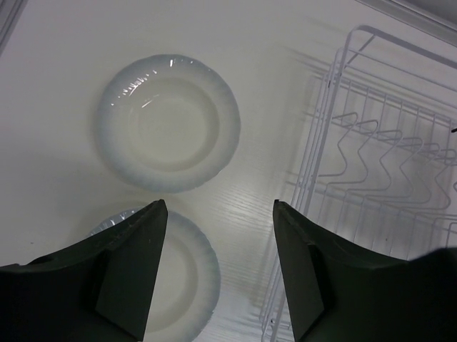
Q: For a 5.4 inches opening, is the plate seen at (168,124) narrow enough? (yes/no)
A: No
Q: what is distance of the dish rack seen at (376,183) to the camera
Tell me briefly.
A: Maybe 17.0 inches.
Q: What's the depth of the plate seen at (168,124) in this frame? Tell me briefly.
A: The depth is 15.2 inches.
